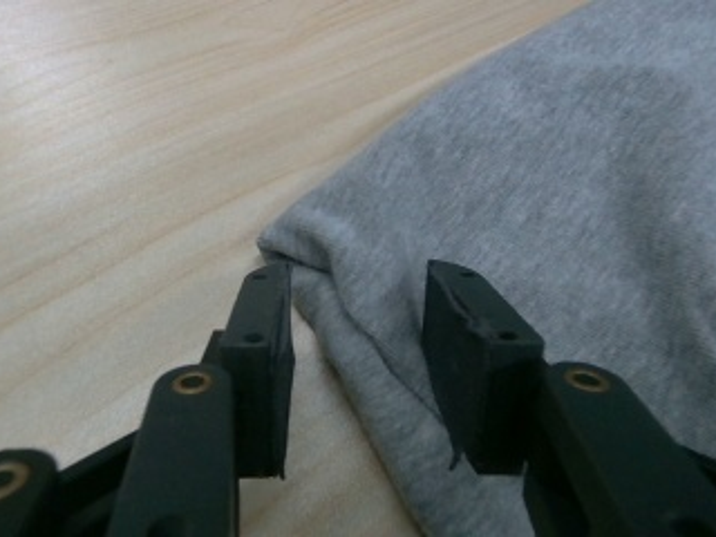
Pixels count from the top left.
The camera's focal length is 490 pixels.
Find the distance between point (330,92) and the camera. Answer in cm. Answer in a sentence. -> The photo places point (330,92) at a depth of 15.3 centimeters.
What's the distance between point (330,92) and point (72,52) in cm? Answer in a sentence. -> The Euclidean distance from point (330,92) to point (72,52) measures 8.1 centimeters.
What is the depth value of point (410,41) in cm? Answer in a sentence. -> Seen from the camera, point (410,41) lies at a depth of 17.1 centimeters.
